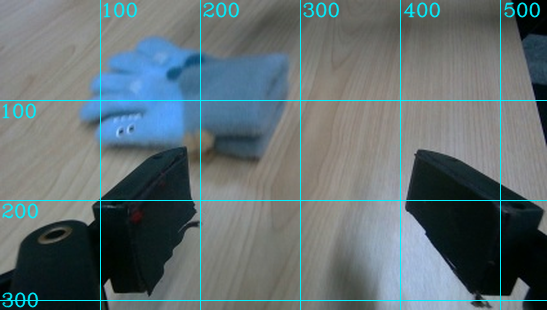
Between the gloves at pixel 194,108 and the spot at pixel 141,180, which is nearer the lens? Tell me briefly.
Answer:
The spot at pixel 141,180, it seems.
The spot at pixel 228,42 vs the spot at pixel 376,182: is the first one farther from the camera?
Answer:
Yes.
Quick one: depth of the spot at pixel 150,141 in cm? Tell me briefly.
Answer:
Roughly 15.9 cm from the viewpoint.
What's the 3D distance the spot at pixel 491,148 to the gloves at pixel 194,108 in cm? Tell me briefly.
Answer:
I get 16.8 cm.
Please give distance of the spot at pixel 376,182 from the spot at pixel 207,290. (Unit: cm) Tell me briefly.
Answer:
They're about 9.7 cm apart.
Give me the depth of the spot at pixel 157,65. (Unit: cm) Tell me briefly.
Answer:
It's about 18.1 cm away.
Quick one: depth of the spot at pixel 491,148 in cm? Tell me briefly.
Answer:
About 15.6 cm from the camera.
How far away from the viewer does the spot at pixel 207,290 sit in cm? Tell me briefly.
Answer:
About 12.1 cm from the camera.
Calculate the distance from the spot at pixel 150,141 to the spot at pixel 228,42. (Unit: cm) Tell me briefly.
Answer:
Just about 11.8 cm.
